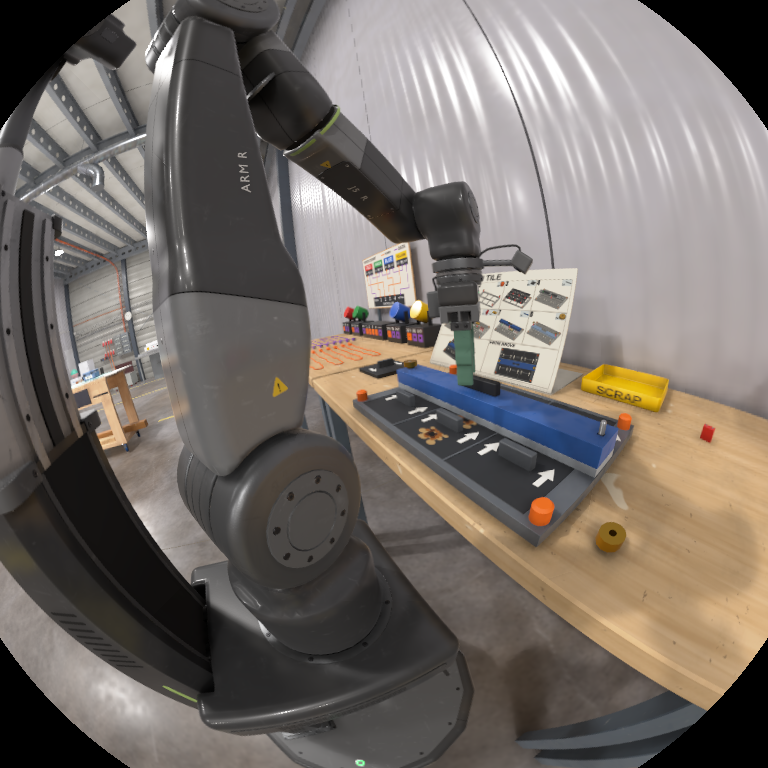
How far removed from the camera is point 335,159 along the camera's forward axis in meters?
0.206

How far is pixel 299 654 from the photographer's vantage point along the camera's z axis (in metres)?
0.179

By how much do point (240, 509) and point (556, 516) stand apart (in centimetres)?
25.6

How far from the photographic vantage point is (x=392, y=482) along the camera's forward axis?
5.187ft

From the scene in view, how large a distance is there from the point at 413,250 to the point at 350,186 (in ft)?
3.593

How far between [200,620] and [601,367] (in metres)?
0.901

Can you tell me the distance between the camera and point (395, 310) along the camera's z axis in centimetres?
126.0

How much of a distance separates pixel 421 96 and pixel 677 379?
1.453 m

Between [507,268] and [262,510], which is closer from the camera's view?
[262,510]

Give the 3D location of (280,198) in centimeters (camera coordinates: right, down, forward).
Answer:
(-153.6, -275.3, 328.1)

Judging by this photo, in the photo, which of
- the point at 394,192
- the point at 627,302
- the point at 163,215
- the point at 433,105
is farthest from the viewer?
the point at 433,105

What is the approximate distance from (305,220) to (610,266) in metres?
3.293

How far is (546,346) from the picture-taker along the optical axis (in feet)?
1.746

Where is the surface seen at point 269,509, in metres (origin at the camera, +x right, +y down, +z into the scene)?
(-0.064, 0.070, 0.135)

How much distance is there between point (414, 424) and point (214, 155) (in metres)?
0.416

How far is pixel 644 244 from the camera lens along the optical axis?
0.384 metres

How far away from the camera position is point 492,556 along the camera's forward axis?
0.223 metres

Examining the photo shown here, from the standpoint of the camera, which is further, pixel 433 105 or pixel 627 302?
pixel 433 105

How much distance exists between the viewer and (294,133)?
0.548 ft

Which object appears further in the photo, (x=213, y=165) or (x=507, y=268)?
(x=507, y=268)

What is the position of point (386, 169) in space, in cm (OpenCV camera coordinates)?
(0.3, -25.3, 25.9)

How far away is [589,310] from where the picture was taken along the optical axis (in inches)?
23.14

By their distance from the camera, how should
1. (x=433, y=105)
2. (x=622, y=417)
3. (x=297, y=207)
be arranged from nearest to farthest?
(x=622, y=417), (x=433, y=105), (x=297, y=207)
